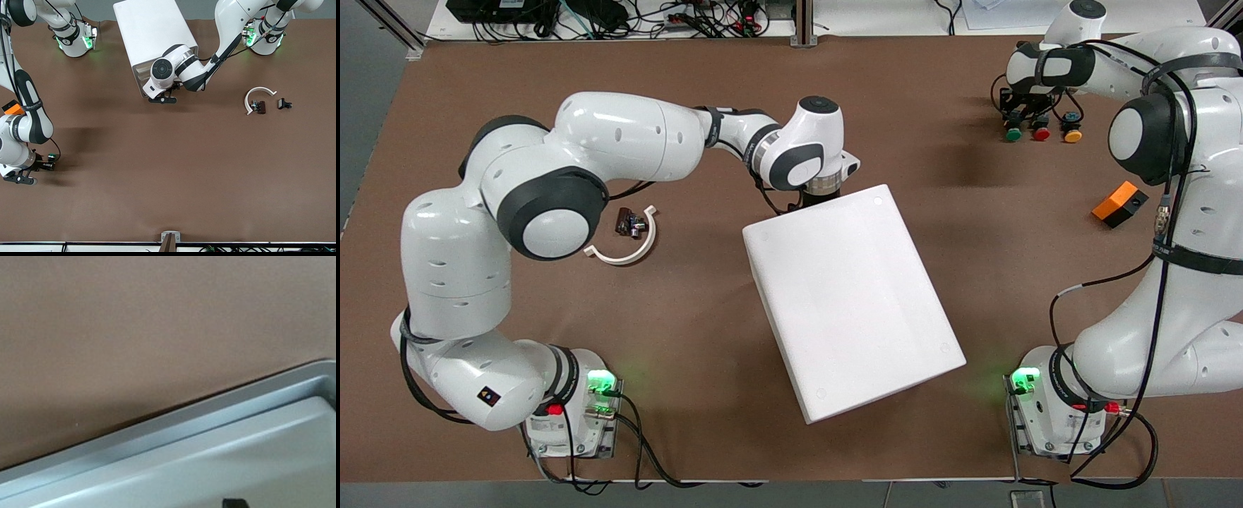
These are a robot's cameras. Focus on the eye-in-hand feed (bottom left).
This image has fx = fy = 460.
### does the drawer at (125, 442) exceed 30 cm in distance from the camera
no

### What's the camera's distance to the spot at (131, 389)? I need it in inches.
8.1 in

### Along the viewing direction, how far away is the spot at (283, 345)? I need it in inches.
8.0 in

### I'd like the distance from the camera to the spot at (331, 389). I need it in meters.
0.200 m

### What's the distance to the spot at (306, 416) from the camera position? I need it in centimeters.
19.9 cm

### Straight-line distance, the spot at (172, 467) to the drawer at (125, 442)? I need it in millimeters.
23 mm

